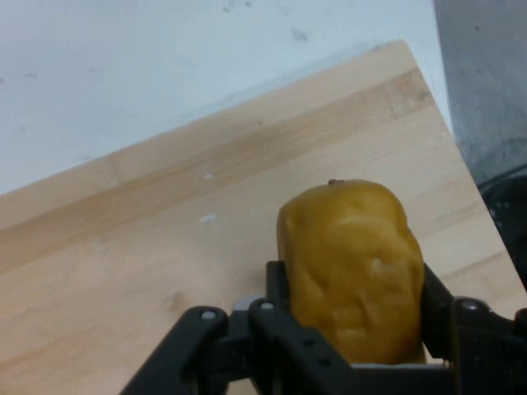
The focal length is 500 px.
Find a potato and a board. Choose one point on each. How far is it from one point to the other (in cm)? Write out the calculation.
Potato: at (354, 256), depth ≈ 15.4 cm
Board: at (165, 231), depth ≈ 28.4 cm
Offset across the image ≈ 8.4 cm
Depth offset = 28.4 − 15.4 = 13.0 cm
Straight-line distance = √(offset across the image² + depth offset²) = √(8.4² + 13.0²) = 15.5 cm
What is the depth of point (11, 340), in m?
0.275
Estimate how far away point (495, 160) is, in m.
0.871
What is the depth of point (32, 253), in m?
0.281
